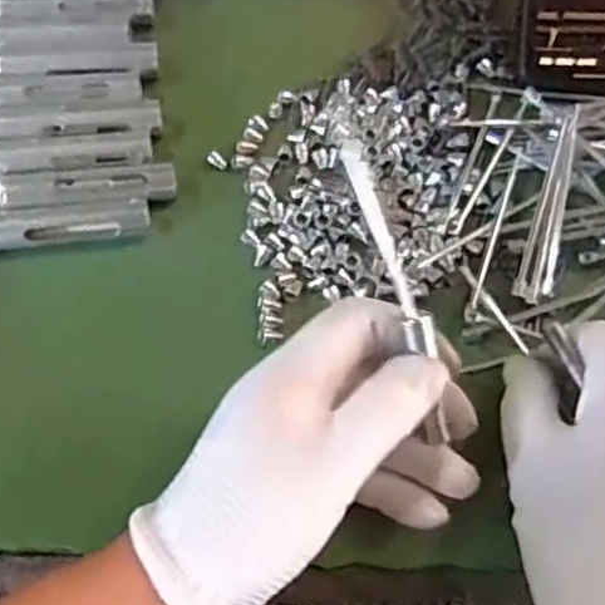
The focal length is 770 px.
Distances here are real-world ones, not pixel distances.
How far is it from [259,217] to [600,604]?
21.0 cm

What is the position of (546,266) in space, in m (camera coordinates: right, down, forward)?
(0.108, -0.016, 0.355)

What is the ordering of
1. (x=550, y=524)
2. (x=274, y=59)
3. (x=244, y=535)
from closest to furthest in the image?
(x=244, y=535) → (x=550, y=524) → (x=274, y=59)

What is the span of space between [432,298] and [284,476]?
135 mm

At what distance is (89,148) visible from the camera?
0.368 meters

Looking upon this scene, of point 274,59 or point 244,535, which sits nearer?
point 244,535

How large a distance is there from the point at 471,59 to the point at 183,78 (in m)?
0.148

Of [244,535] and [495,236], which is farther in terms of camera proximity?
[495,236]

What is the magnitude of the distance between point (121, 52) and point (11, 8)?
0.224 ft

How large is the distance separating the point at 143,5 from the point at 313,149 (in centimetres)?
12.3

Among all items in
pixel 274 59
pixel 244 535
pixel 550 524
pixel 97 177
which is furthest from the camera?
pixel 274 59

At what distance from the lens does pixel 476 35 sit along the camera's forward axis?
1.342 ft

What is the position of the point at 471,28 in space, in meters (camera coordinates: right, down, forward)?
(0.087, -0.143, 0.411)

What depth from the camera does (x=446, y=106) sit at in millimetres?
393

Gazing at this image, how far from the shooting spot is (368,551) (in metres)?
0.319

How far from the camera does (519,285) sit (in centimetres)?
35.3

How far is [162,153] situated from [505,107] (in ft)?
0.569

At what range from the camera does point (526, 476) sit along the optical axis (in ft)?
0.975

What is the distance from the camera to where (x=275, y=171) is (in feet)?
1.245

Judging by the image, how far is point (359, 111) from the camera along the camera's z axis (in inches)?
15.36

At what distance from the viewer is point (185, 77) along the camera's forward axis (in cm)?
39.5

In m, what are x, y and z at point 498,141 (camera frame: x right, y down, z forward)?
(0.094, -0.079, 0.385)
